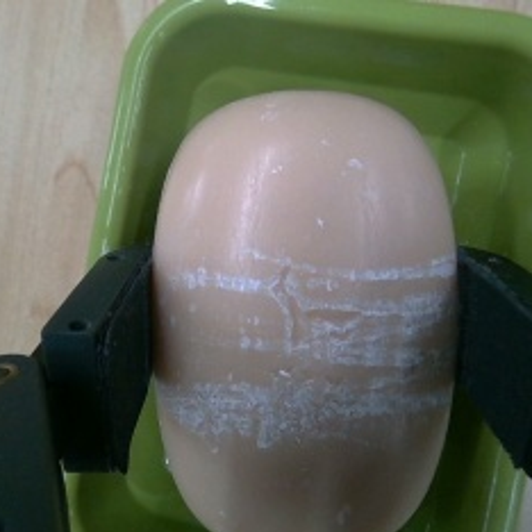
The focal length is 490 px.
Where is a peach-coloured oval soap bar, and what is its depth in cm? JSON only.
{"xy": [305, 283], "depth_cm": 7.4}
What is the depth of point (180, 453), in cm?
8.5
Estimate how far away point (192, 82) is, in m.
0.10
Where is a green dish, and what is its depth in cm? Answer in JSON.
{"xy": [483, 73], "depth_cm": 9.5}
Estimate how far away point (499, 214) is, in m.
0.10
